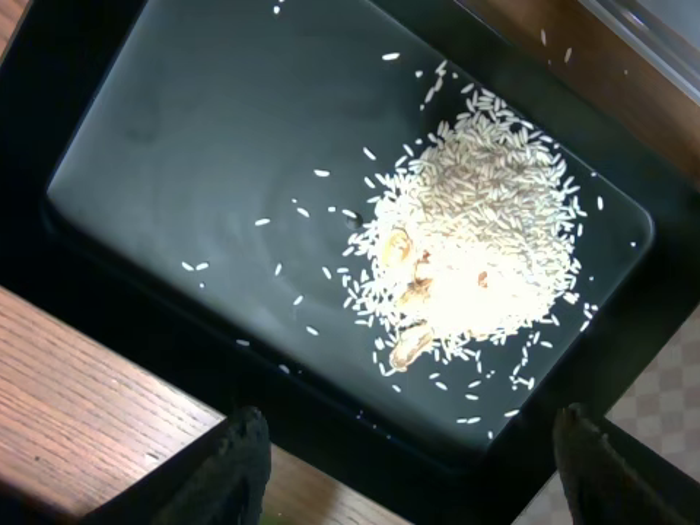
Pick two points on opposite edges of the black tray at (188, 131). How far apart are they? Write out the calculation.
True size ~ 27.6 cm
Edge pixels: (22, 24), (634, 379)
Apparent size = sqrt((634 - 22)**2 + (379 - 24)**2) = 708 px
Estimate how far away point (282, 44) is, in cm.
20.3
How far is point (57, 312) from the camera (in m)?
0.191
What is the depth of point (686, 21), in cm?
19.3
